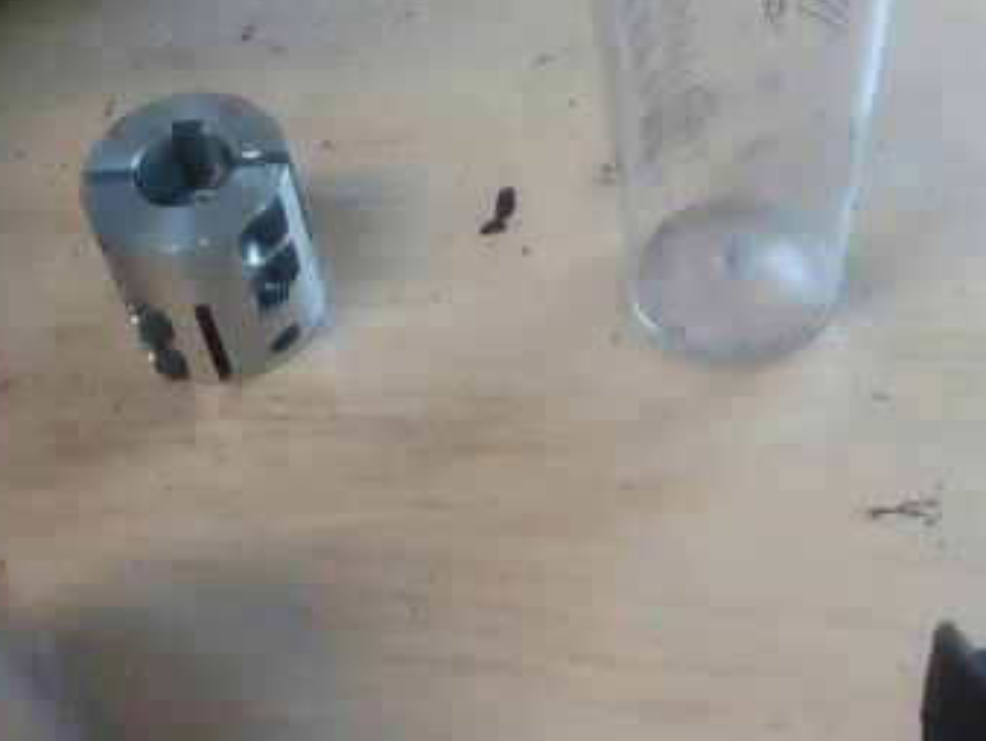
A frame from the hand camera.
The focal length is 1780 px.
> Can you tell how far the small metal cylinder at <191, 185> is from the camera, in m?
About 0.350 m.
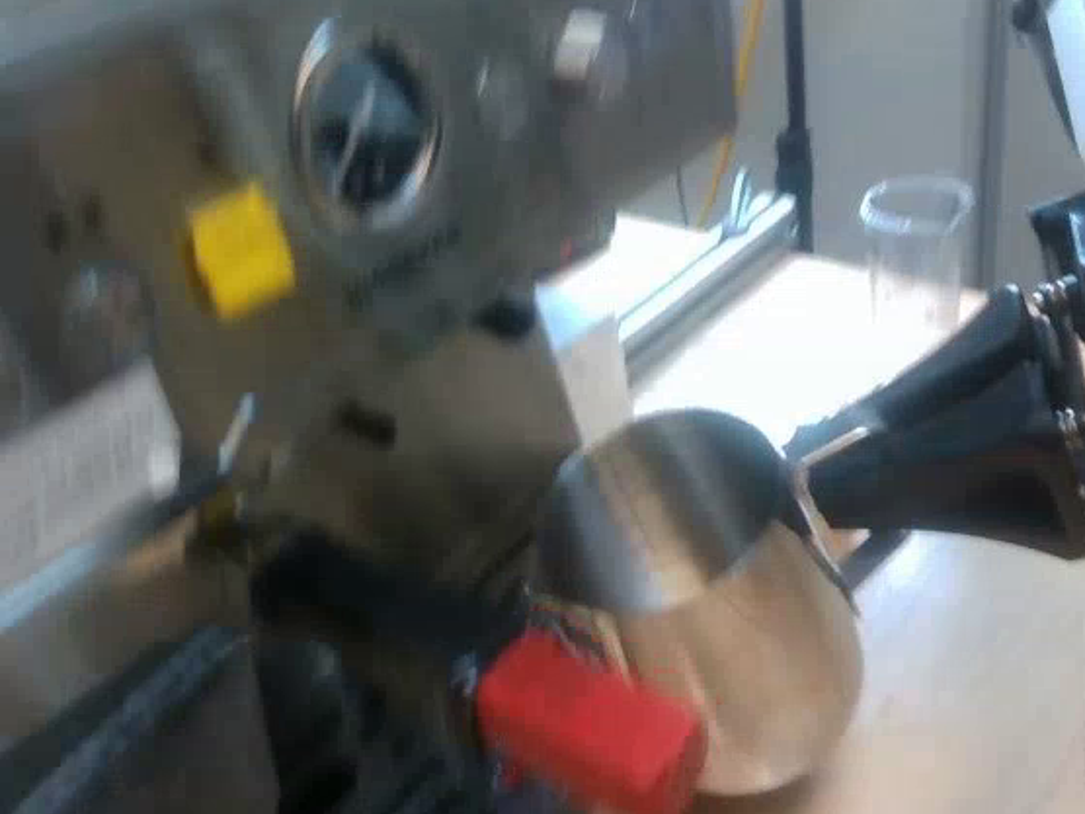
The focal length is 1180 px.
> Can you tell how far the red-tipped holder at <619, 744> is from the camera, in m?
About 0.229 m.
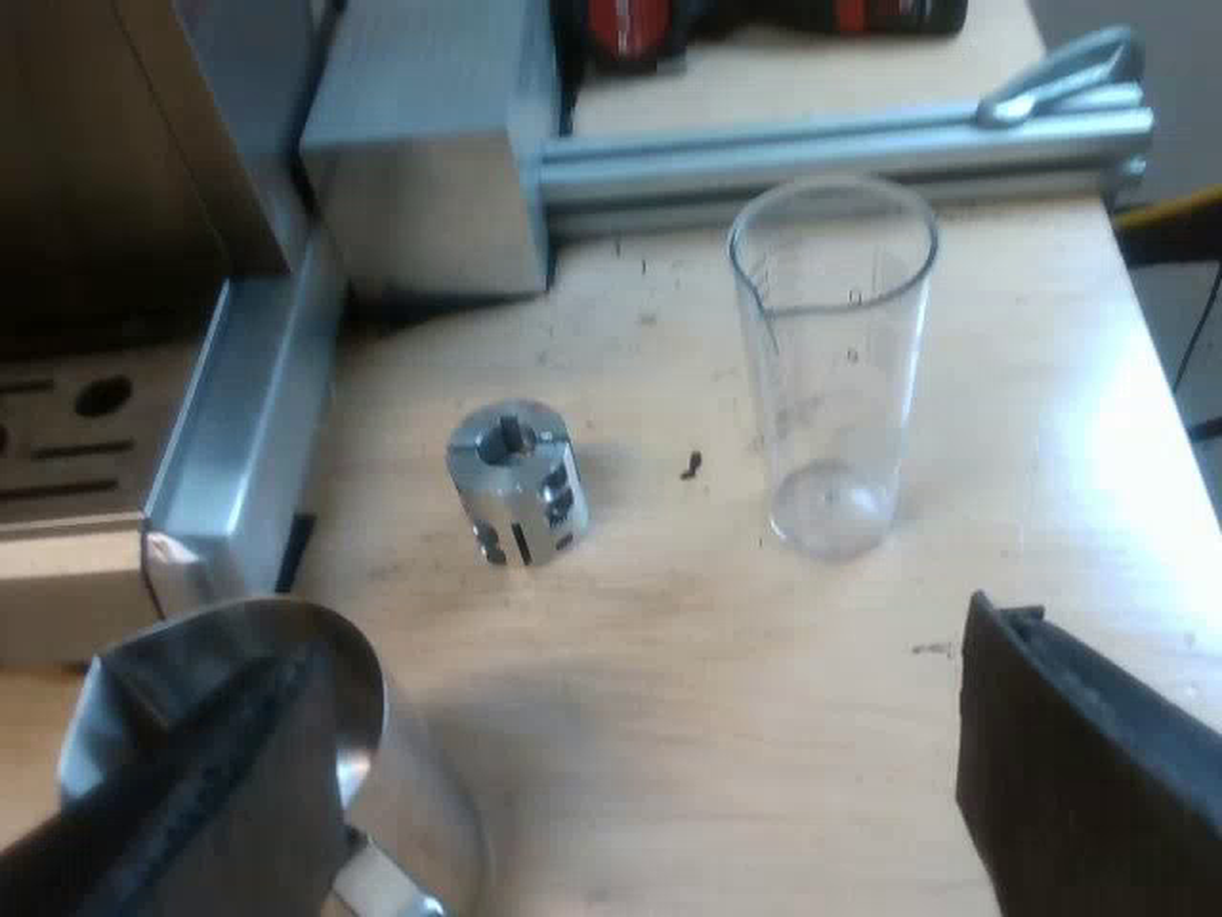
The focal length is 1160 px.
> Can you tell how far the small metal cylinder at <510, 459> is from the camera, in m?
About 0.384 m.
